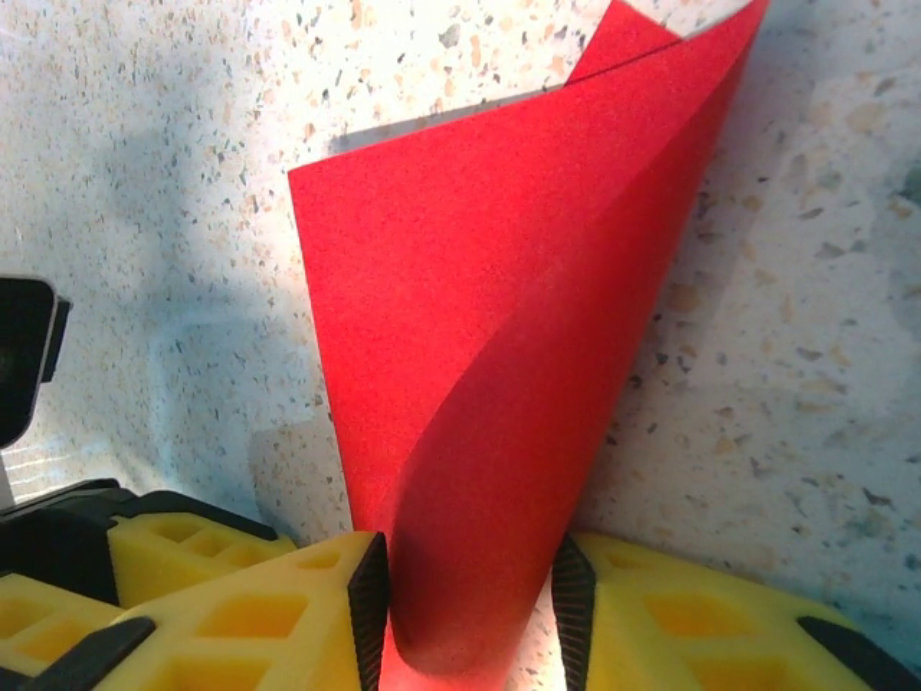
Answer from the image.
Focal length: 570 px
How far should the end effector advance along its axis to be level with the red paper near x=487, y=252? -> 0.8 inches ahead.
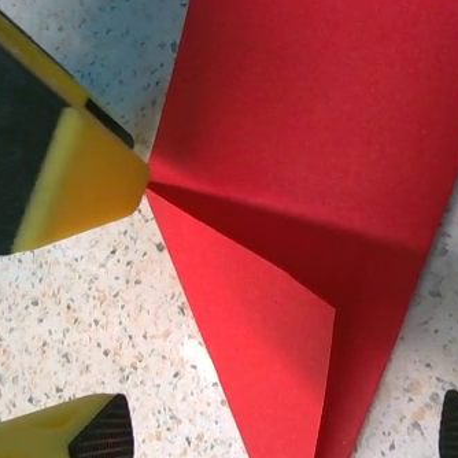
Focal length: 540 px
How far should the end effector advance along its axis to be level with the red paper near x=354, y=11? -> 4.1 inches ahead.
